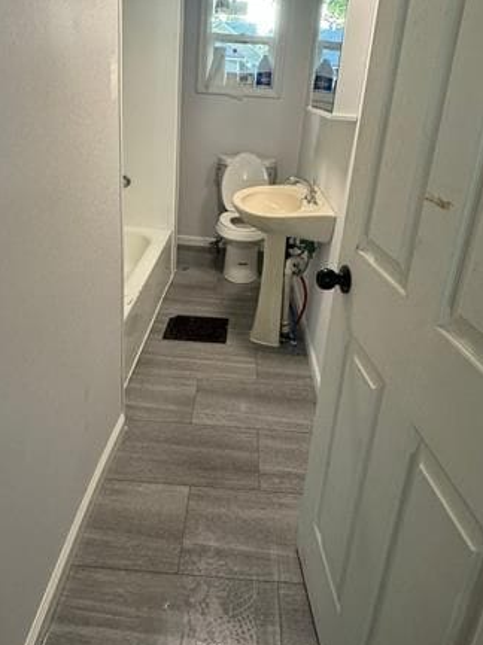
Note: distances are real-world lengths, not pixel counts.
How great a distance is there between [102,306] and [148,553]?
81 cm

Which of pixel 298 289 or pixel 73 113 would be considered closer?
pixel 73 113

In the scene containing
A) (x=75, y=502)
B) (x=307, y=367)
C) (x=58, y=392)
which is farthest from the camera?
(x=307, y=367)

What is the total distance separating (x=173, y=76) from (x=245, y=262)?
1467 millimetres

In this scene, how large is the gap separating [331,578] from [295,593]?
286 mm

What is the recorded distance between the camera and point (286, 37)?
3.02 metres

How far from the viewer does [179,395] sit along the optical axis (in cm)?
220

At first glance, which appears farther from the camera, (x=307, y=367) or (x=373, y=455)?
(x=307, y=367)

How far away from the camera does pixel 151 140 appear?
2830mm

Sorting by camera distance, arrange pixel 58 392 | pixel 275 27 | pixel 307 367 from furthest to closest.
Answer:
pixel 275 27 → pixel 307 367 → pixel 58 392

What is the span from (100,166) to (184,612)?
1.35m

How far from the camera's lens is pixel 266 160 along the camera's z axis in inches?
135

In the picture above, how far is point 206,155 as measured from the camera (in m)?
3.49

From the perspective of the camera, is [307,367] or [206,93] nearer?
[307,367]

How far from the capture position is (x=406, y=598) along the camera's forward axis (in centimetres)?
90

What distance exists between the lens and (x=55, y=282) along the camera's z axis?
1078 millimetres

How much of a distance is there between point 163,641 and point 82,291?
3.23 ft

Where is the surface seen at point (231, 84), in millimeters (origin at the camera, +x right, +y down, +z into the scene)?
(-86, -2037, 3216)

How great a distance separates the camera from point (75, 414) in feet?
4.49

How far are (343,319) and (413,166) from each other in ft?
1.55

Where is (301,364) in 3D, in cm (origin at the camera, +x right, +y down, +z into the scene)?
(33, 19, 252)

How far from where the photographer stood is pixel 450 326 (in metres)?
0.70

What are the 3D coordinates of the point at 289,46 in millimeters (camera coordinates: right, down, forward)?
(395, -2269, 3060)
